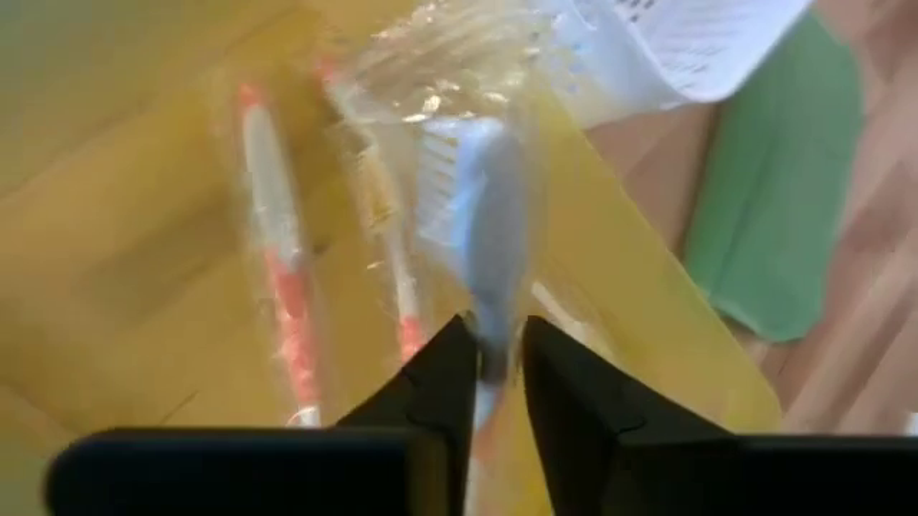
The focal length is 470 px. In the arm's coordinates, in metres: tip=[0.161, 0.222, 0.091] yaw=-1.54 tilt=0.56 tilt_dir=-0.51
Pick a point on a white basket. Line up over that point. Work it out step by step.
White basket: at (646, 55)
Where the gripper would land: (425, 333)
Offset right in the image ≈ 0.046 m
Offset up in the image ≈ 0.082 m
Image right, in the arm's axes = (cos(yaw), sin(yaw)) = (cos(-1.54), sin(-1.54)) = (0.031, -1.000)
Image up, in the arm's axes = (-sin(yaw), cos(yaw)) = (1.000, 0.031)
Move = offset right × image right + offset up × image up = 0.046 × (0.031, -1.000) + 0.082 × (1.000, 0.031) = (0.083, -0.043) m
Target = tip + move = (0.161, 0.222) + (0.083, -0.043) = (0.244, 0.179) m
Distance to move = √(0.083² + (-0.043)²) = 0.093 m
Already lined up (within 0.02 m)? 0.093 ≥ 0.02, so no
